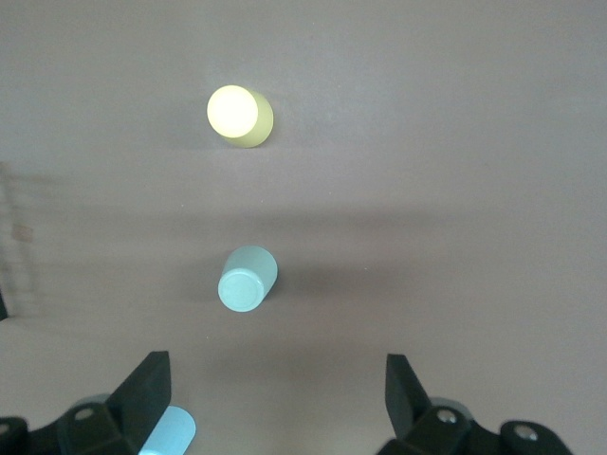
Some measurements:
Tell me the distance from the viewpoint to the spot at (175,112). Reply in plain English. The spot at (175,112) lies at roughly 0.485 m from the camera.
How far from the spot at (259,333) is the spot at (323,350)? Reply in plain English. Going straight from the spot at (323,350) to the spot at (259,333) covers 0.099 m.
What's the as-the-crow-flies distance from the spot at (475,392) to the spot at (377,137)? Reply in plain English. The spot at (475,392) and the spot at (377,137) are 0.412 m apart.
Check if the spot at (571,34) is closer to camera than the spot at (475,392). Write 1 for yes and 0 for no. 1
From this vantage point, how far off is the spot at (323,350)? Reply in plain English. From the look of it, the spot at (323,350) is 0.547 m from the camera.
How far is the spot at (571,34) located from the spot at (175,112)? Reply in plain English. The segment joining the spot at (571,34) and the spot at (175,112) has a length of 0.515 m.
